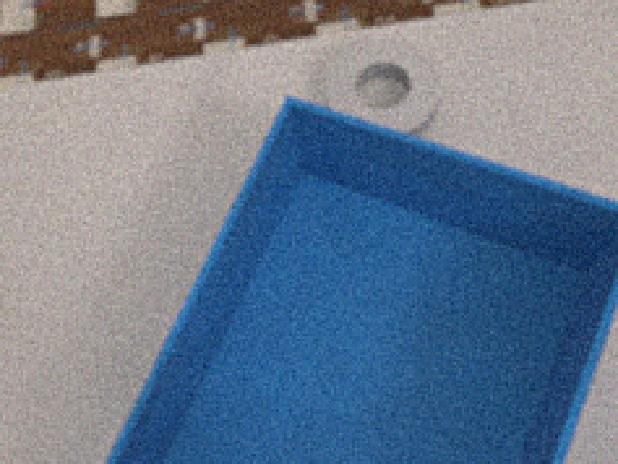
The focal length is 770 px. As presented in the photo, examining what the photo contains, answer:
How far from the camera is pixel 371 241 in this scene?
1.450 ft

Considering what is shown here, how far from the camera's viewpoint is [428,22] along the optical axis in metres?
0.49

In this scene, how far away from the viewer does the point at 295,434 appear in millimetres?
407

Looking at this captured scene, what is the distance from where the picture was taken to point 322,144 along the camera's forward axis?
0.41 m

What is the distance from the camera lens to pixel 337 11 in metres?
1.57

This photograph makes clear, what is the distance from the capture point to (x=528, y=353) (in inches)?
16.39

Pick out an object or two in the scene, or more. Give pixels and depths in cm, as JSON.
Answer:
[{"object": "bin", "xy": [348, 420], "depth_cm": 40.9}]

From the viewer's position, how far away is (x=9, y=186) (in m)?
0.47

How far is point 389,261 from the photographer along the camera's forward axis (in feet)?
1.43
